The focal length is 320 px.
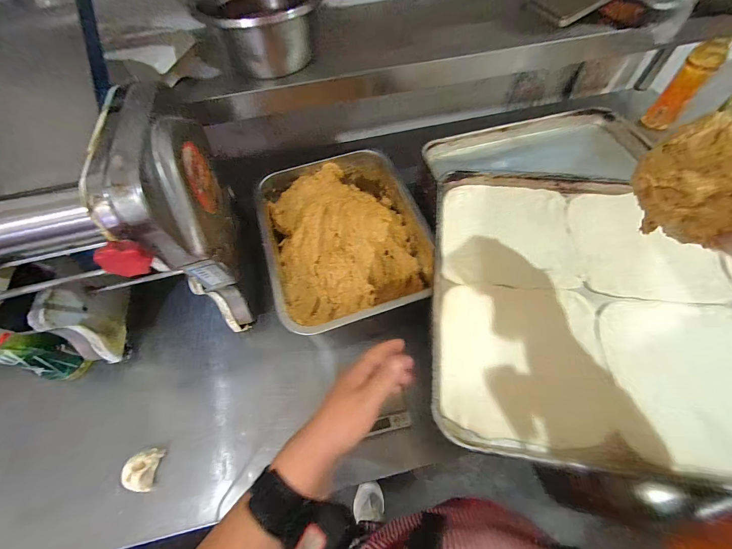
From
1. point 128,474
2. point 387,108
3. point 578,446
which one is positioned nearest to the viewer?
point 578,446

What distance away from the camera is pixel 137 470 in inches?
18.52

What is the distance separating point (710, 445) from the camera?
0.328 m

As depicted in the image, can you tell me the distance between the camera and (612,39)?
2.787ft

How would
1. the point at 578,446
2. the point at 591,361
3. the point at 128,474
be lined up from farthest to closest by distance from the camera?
1. the point at 128,474
2. the point at 591,361
3. the point at 578,446

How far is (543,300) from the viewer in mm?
415

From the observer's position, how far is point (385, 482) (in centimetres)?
109.3

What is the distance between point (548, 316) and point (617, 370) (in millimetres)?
90

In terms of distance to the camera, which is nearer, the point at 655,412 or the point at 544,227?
the point at 655,412

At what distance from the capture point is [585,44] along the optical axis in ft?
2.791

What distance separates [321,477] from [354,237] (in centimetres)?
39.0

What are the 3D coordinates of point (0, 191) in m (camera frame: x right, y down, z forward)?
(-0.453, -0.103, 0.390)

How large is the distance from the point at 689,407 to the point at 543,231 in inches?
10.26

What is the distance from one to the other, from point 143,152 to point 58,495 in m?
0.835

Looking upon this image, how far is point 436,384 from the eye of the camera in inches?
13.73

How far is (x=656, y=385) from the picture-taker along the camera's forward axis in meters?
0.360

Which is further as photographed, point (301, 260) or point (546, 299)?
point (301, 260)

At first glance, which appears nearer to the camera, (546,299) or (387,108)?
(546,299)

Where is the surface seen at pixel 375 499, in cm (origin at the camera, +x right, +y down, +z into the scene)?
(3.1, 76.3, 107.1)

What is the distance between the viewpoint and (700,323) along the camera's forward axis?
39.0 cm

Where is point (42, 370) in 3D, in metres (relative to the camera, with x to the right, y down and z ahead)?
(-0.540, 0.160, 0.526)

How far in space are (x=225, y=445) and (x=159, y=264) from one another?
3.182 ft

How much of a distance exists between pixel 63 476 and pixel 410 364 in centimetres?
89.3
